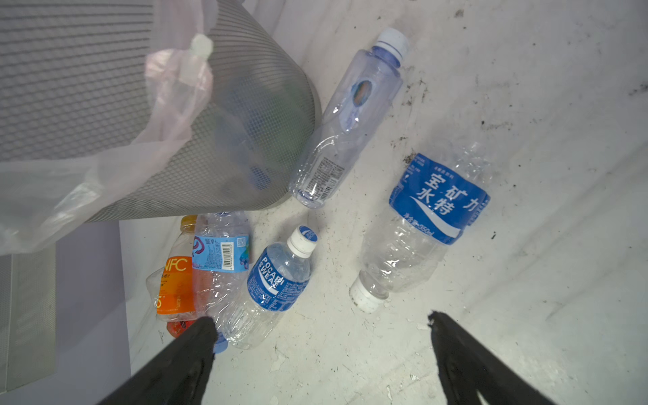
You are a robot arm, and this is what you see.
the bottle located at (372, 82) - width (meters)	0.06
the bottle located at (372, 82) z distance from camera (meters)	0.22
